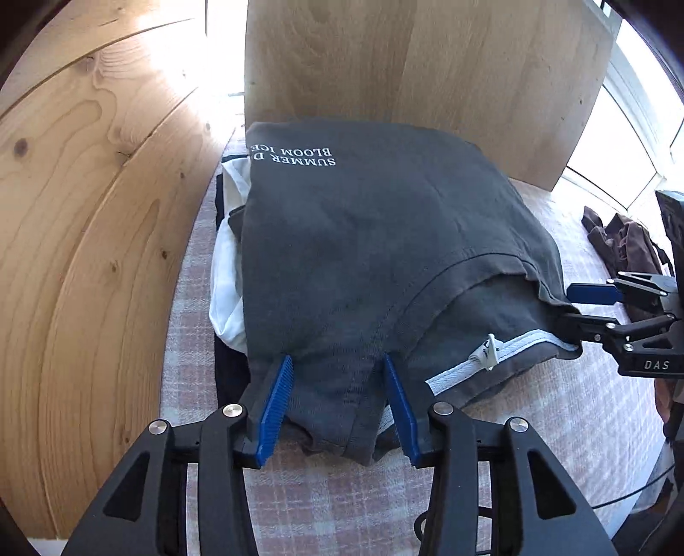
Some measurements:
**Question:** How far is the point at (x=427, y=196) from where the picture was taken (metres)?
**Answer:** 0.150 m

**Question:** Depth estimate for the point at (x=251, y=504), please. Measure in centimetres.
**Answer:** 11.6 cm

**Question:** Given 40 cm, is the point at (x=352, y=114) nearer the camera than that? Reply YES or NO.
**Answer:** YES

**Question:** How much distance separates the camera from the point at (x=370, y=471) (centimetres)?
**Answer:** 13.6 cm

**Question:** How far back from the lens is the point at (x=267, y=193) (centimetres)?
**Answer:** 13.5 cm

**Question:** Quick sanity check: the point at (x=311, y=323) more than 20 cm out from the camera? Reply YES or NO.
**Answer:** NO

